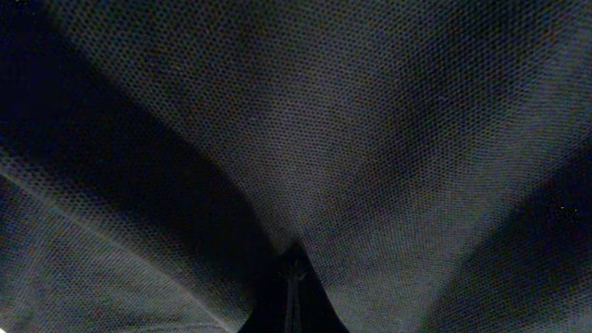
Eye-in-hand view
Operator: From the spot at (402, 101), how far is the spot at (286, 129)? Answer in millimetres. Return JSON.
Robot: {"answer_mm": 27}
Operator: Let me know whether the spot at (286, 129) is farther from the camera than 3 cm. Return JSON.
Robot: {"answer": true}
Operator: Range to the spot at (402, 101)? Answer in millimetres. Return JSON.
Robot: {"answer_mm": 67}
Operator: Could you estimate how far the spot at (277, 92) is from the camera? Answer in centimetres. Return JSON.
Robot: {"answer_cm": 6.6}
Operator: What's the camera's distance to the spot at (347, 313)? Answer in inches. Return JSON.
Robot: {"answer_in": 4.1}
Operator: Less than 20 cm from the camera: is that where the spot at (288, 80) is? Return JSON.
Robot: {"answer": true}
